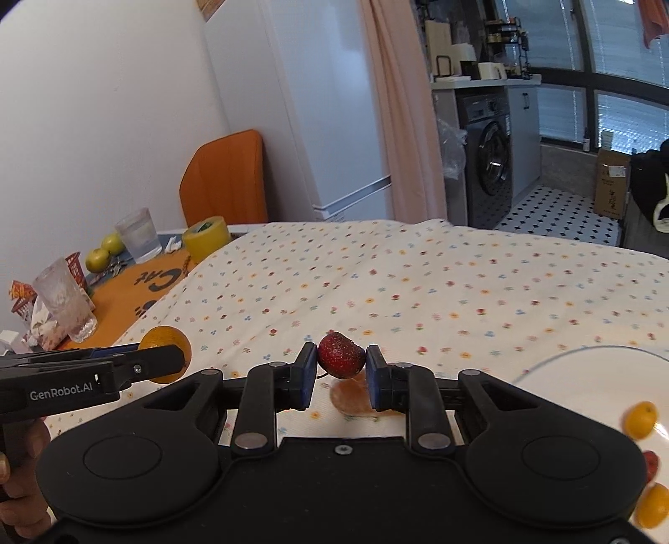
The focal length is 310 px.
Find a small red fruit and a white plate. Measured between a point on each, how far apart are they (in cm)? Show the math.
Small red fruit: at (340, 357), depth ≈ 12.9 cm
White plate: at (598, 382), depth ≈ 14.2 cm
Difference across the image ≈ 16.8 cm
Depth difference = 14.2 − 12.9 = 1.3 cm
Distance = √(difference across the image² + depth difference²) = √(16.8² + 1.3²) = 16.9 cm
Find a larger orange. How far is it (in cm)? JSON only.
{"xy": [163, 335], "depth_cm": 18.3}
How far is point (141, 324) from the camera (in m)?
0.348
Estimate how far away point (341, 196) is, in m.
1.005
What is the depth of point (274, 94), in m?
0.821
